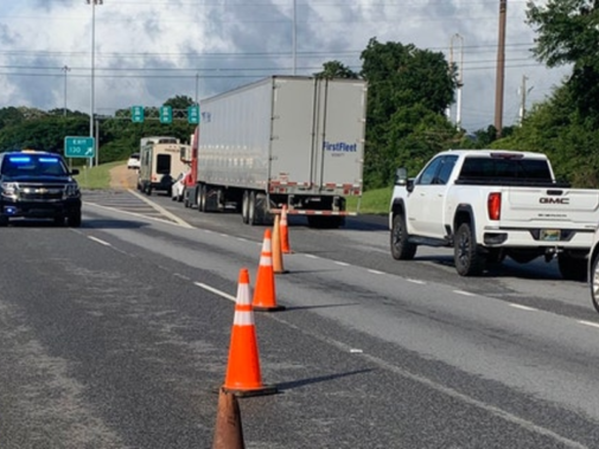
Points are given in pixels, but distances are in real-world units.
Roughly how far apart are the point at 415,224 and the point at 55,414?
14100 mm

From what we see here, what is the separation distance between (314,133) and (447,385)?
2393 cm

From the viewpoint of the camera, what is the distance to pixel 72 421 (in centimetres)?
828

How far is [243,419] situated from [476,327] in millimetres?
5650

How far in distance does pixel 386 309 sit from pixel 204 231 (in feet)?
57.3

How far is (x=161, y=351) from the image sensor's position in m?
11.4

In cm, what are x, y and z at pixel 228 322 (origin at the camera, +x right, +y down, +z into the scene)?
(-77, 107, 1349)

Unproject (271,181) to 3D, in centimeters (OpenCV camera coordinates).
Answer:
(-77, -115, 3359)

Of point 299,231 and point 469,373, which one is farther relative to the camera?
point 299,231

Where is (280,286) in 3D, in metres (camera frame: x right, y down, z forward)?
(-0.27, 0.87, 17.62)

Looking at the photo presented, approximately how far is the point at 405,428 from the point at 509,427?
0.70m

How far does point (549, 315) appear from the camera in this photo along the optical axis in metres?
14.8

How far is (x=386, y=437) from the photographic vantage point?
786cm

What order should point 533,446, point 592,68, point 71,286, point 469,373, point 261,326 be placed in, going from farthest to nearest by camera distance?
point 592,68 > point 71,286 > point 261,326 > point 469,373 > point 533,446

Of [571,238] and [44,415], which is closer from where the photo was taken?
[44,415]

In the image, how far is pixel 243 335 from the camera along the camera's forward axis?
9.08 meters

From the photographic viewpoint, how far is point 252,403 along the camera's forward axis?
351 inches

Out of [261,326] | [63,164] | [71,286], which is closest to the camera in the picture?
[261,326]

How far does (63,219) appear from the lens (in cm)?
3164

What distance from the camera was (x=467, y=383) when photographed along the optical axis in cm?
987

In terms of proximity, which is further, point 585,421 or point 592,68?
point 592,68

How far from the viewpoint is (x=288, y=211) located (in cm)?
3375

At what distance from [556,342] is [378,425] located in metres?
4.63
